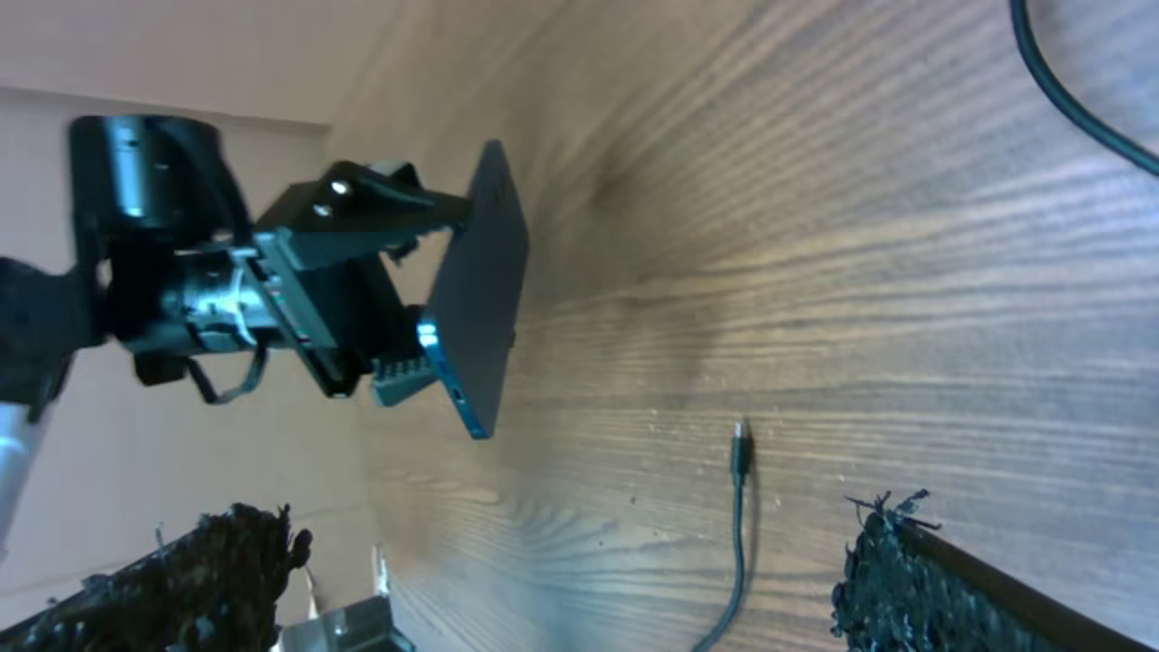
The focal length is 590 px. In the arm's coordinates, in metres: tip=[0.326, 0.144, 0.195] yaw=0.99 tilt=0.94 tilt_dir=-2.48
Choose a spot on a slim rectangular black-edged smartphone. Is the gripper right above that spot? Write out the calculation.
Slim rectangular black-edged smartphone: pixel (473, 305)
Spot straight below the gripper: (1016, 360)
Error right in the image: about -0.164 m
Error up in the image: about 0.014 m
Image right, in the arm's axes = (cos(yaw), sin(yaw)) = (cos(0.99), sin(0.99)) = (0.549, 0.836)
Image up, in the arm's axes = (-sin(yaw), cos(yaw)) = (-0.836, 0.549)
Move = error right * image right + error up * image up = -0.164 * (0.549, 0.836) + 0.014 * (-0.836, 0.549) = (-0.102, -0.129) m
Goal = tip + move = (0.326, 0.144) + (-0.102, -0.129) = (0.224, 0.015) m
Distance to move = sqrt((-0.102)^2 + (-0.129)^2) = 0.164 m
Lined up (within 0.02 m)? 0.164 >= 0.02, so no
